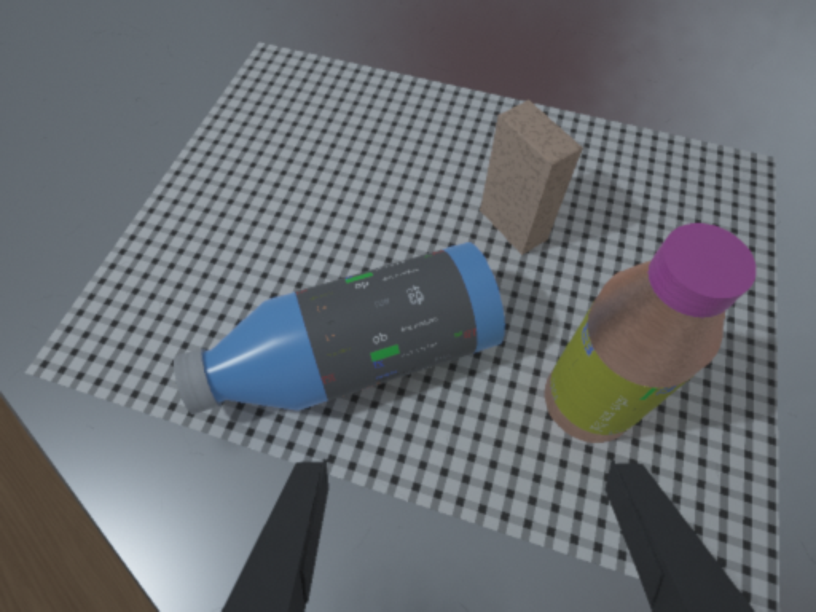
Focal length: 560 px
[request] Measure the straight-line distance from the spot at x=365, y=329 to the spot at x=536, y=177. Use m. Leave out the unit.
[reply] 0.122
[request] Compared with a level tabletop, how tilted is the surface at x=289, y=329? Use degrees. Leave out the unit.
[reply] 5
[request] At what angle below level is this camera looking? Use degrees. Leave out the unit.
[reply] 61
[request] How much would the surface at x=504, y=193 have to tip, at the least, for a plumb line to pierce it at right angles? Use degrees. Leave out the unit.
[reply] 90
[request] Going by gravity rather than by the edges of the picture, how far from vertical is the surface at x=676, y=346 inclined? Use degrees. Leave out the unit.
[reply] 23
